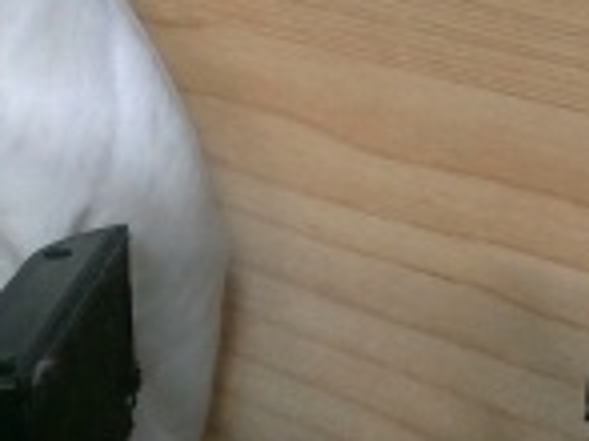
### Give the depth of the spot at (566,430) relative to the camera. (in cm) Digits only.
12.7

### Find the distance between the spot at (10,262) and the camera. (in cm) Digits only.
9.1

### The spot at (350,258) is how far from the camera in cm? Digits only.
14.4

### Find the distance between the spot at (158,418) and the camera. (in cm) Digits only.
10.6

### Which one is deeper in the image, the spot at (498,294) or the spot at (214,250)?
spot at (498,294)

